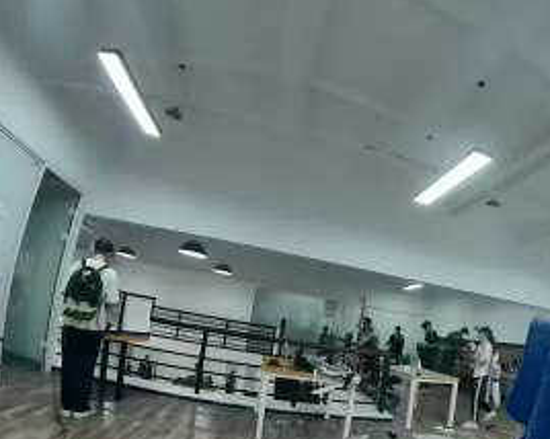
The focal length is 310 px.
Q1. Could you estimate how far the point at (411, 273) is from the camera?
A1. Roughly 420cm

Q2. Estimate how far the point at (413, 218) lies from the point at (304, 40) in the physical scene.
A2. Roughly 298cm

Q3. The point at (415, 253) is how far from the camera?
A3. Roughly 430cm

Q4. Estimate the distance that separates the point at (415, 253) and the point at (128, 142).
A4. Roughly 440cm

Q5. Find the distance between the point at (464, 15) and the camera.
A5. Roughly 193cm

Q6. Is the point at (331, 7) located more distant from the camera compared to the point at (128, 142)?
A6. No

